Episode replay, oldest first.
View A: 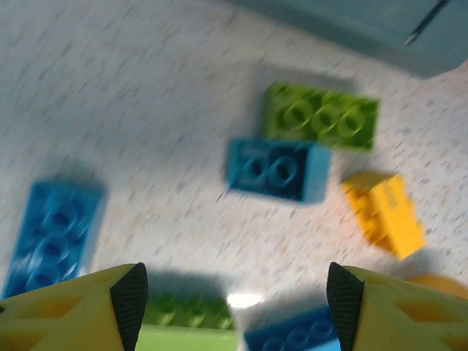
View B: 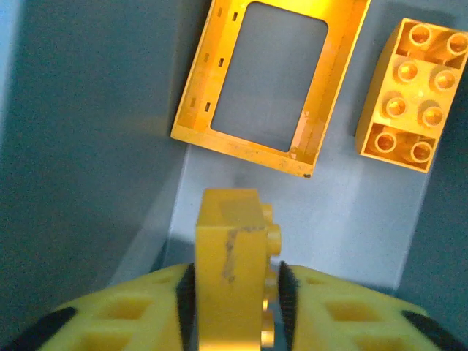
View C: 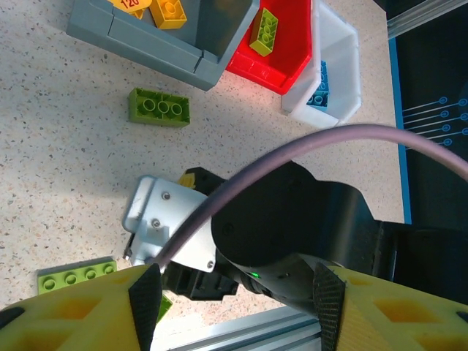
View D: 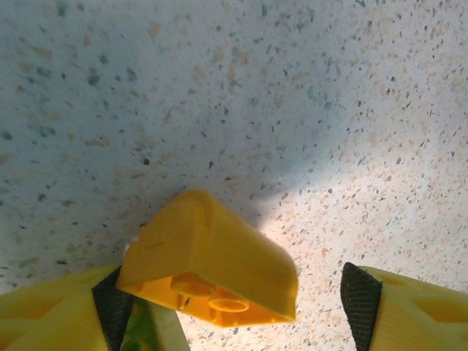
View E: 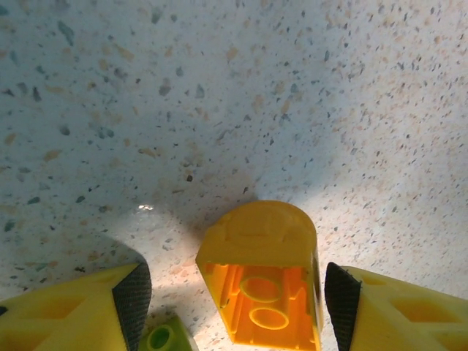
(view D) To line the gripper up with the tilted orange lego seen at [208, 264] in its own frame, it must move 22 mm up.
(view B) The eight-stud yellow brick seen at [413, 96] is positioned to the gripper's right.
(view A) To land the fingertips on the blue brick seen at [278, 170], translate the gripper 21 mm right, 6 mm up and 71 mm forward.
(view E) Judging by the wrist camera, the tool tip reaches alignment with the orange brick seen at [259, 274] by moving up.
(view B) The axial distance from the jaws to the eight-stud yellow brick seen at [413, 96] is 65 mm.
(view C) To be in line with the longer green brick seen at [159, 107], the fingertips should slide 89 mm left.
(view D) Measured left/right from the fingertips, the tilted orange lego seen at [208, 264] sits 7 mm left.
